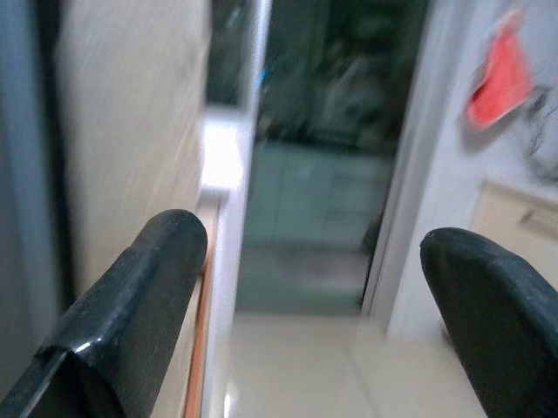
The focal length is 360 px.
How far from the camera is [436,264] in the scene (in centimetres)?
9.3

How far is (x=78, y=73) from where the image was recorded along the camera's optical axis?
129 millimetres

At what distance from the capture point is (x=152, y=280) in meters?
0.07

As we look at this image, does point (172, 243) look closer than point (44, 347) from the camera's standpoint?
No

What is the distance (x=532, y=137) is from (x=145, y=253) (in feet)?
4.12

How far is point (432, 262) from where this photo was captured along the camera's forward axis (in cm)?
9.5

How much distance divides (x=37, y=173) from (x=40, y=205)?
1.2cm

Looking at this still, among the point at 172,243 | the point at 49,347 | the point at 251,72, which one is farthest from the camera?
the point at 251,72

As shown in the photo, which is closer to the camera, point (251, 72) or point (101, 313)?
point (101, 313)

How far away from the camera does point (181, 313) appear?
0.09 metres

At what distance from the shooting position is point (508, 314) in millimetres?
66

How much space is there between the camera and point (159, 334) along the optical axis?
73 millimetres

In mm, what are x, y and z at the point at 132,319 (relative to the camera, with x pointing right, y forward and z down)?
(-26, 61, 18)

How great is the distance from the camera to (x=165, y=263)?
0.244 feet

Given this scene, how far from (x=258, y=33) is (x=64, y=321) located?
1036mm

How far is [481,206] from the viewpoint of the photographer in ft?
3.59

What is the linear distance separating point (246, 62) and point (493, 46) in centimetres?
67.8

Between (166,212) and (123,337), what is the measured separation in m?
0.05

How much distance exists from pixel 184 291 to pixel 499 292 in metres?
0.07

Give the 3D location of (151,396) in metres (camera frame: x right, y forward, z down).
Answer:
(-0.026, 0.071, 0.037)

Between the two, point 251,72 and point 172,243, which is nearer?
point 172,243

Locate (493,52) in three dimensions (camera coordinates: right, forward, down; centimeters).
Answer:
(57.5, 97.6, -43.5)

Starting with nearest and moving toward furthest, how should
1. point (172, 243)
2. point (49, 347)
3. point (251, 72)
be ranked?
point (49, 347)
point (172, 243)
point (251, 72)
